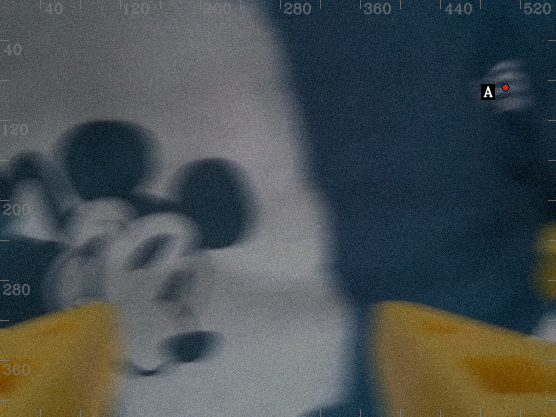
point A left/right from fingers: right by 123 mm
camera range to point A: 226 mm
